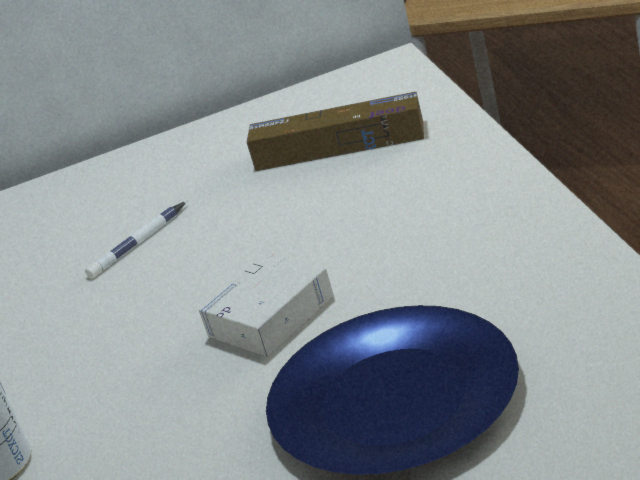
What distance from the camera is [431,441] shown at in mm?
1022

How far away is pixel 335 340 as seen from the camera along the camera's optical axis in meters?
1.156

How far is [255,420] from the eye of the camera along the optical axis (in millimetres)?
1112

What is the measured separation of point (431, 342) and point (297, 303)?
0.451 ft

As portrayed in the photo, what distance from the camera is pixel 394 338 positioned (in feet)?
3.763

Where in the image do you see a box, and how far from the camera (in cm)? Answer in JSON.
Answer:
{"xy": [266, 303], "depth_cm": 119.5}

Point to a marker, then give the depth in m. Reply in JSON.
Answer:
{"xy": [133, 240], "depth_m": 1.397}

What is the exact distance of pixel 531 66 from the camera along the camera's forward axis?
9.818 feet

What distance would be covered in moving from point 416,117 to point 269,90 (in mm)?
299

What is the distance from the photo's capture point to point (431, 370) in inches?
43.49

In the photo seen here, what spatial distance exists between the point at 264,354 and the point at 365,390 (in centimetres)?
12.0

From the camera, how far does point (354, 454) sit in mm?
1030

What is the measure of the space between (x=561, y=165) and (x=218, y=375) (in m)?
1.559

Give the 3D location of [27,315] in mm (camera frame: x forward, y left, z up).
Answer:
(1342, 296, -76)

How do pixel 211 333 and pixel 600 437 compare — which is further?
pixel 211 333

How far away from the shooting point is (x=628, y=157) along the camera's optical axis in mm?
2571

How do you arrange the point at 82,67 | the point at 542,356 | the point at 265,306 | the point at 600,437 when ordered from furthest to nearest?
the point at 82,67 > the point at 265,306 > the point at 542,356 > the point at 600,437

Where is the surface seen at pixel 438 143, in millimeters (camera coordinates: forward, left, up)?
(1433, -128, 104)

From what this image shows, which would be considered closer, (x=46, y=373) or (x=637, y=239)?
(x=46, y=373)
